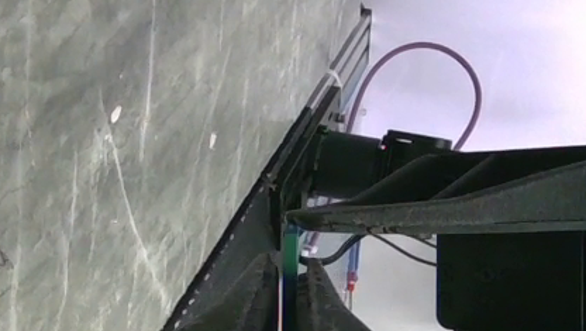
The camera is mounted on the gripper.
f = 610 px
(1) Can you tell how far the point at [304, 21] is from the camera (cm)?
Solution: Close to 49.9 centimetres.
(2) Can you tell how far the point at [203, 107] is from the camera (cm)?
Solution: Close to 33.2 centimetres.
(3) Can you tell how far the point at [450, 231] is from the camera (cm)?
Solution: Close to 15.2 centimetres.
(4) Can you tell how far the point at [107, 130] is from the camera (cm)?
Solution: Close to 24.6 centimetres.
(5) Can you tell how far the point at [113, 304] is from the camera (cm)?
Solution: Close to 27.2 centimetres.
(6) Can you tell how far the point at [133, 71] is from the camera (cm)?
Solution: Close to 25.6 centimetres.
